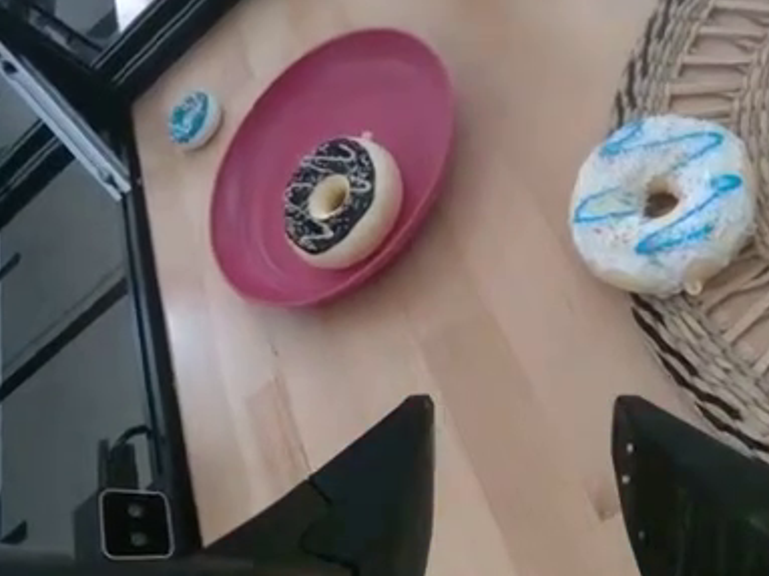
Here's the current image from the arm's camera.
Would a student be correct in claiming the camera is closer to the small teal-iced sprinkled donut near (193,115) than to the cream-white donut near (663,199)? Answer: No
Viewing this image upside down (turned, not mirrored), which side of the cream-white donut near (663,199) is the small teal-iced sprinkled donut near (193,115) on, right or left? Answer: Right
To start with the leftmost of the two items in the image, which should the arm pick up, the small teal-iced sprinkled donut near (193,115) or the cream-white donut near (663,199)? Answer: The small teal-iced sprinkled donut
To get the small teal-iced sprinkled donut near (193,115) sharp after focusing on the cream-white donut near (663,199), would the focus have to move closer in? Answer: No
